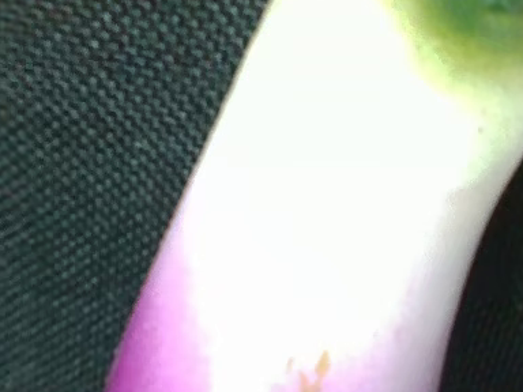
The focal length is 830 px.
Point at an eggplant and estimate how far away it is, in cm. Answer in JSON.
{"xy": [315, 291], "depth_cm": 8.5}
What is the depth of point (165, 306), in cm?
9.1
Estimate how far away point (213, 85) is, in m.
0.12
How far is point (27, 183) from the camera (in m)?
0.13
